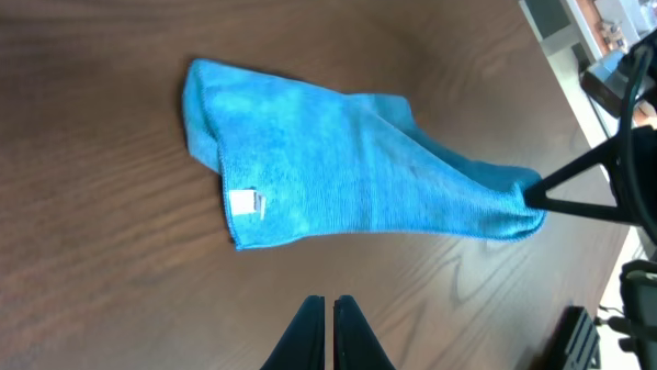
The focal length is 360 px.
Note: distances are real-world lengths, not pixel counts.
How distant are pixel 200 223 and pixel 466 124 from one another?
0.412m

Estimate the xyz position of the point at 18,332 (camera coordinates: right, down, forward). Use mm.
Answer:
(-196, 93, 221)

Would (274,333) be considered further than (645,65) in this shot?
Yes

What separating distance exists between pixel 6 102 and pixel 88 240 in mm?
111

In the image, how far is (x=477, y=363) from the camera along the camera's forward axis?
1.411 feet

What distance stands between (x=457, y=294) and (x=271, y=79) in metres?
0.334

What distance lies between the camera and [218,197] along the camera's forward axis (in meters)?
0.309

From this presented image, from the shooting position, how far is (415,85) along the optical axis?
489 mm

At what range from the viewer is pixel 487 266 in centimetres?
48.3

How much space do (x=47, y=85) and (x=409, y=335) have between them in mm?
399

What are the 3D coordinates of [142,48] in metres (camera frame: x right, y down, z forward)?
(-0.160, -0.117, 0.303)

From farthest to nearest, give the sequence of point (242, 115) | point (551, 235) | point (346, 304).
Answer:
1. point (551, 235)
2. point (242, 115)
3. point (346, 304)

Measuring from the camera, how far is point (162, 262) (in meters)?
0.274

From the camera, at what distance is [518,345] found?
48.0cm

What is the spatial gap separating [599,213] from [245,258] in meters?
0.273

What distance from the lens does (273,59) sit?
374 mm

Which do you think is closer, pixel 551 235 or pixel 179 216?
pixel 179 216

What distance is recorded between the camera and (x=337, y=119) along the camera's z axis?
0.379 meters

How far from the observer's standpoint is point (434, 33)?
1.787ft

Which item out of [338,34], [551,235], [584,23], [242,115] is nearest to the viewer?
[242,115]

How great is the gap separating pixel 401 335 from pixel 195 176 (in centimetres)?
26.6

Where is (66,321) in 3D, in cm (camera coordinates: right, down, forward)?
(-17.6, 9.1, 23.5)

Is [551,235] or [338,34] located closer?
[338,34]
